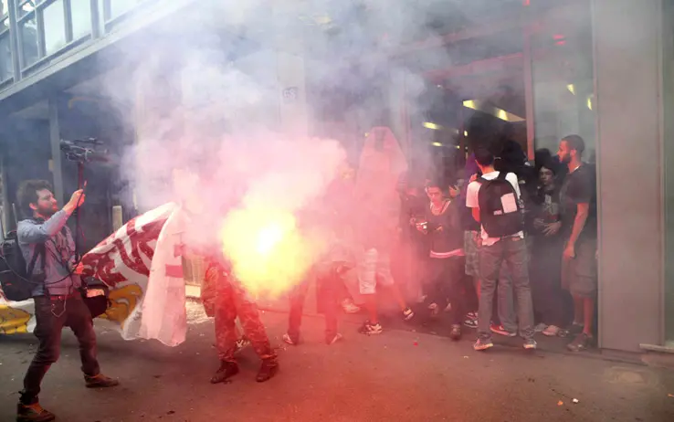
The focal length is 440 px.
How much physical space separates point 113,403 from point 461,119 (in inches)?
174

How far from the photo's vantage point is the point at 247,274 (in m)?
3.59

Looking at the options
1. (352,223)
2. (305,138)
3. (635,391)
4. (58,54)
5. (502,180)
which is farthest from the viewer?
(58,54)

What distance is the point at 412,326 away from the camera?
14.6 ft

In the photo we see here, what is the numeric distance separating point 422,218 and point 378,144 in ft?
3.49

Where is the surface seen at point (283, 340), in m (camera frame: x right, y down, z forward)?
(-0.51, 1.23, 4.21)

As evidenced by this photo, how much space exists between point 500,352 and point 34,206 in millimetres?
3766

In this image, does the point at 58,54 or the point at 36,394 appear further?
the point at 58,54

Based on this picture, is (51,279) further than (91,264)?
No

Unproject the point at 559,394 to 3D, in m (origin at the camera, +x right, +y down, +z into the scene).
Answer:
(1.46, 1.20, 2.91)

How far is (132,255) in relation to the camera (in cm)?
394

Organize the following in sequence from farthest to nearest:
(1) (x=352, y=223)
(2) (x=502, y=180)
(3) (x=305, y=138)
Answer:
(3) (x=305, y=138) > (1) (x=352, y=223) > (2) (x=502, y=180)

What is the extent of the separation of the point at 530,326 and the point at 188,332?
328 centimetres

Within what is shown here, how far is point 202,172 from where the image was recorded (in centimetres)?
390

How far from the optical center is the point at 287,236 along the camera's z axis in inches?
158

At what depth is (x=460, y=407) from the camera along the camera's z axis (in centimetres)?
280

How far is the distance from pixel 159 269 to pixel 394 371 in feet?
6.80

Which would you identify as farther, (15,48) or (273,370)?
(15,48)

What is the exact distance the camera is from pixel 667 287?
3324mm

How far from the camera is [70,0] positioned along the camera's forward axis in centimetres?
768

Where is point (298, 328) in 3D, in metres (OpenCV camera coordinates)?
(-0.36, 1.09, 4.11)

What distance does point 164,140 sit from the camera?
5.43 m

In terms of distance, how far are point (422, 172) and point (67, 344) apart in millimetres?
4226
